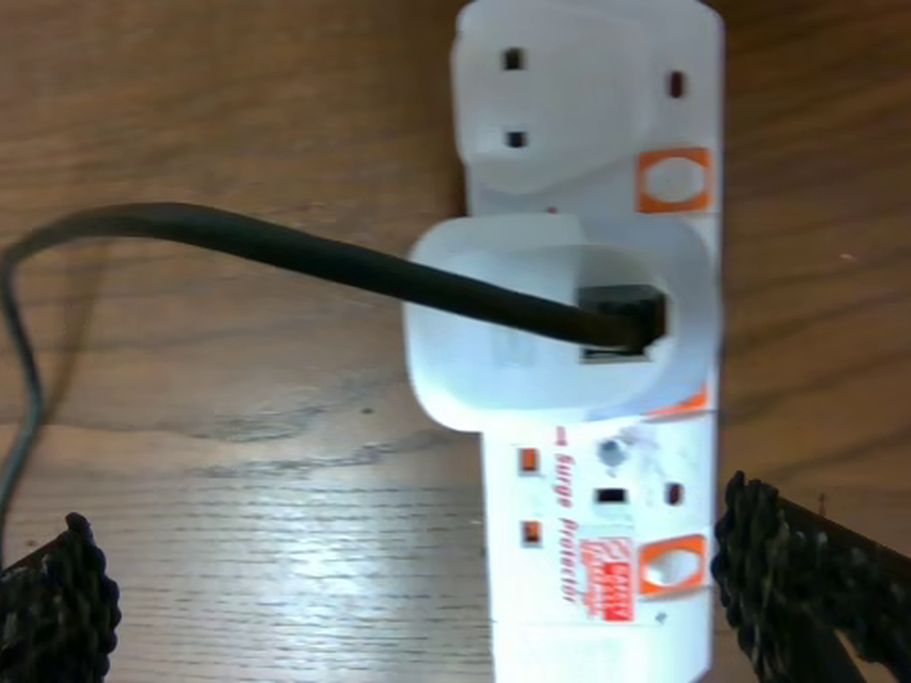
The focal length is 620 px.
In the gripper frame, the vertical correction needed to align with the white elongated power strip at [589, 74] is seven centimetres up.
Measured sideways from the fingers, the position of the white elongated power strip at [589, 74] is five centimetres right.
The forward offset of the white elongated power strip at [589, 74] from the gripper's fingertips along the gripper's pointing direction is nine centimetres.
